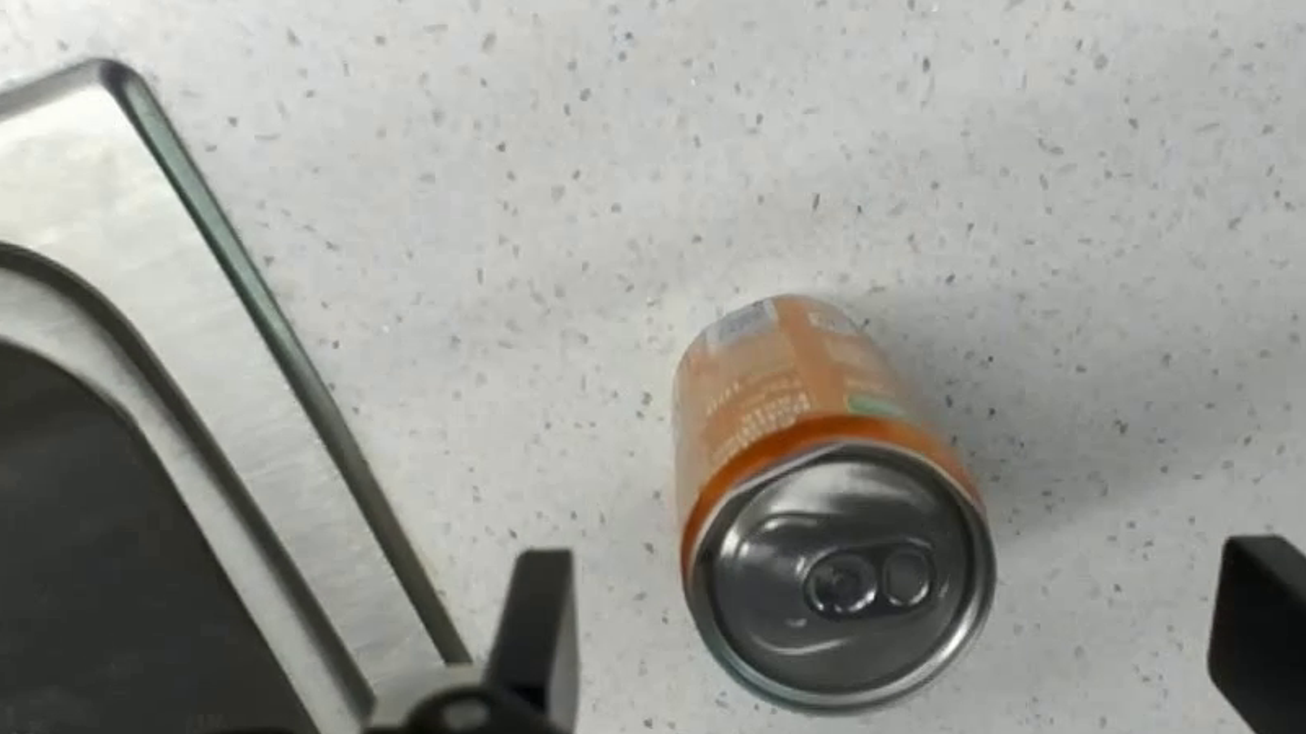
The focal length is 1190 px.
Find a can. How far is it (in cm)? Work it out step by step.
Pixel: (837, 542)
Edge pixels: (685, 592), (930, 429)
Apparent span = sqrt((930 - 685)**2 + (592 - 429)**2) = 294 px
Actual span ~ 5.2 cm
Distance = focal length * actual span / apparent span = 1190 * 5.2 / 294 = 21.0 cm
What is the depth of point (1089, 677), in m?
0.338
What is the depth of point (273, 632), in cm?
32.6
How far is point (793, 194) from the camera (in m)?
0.289
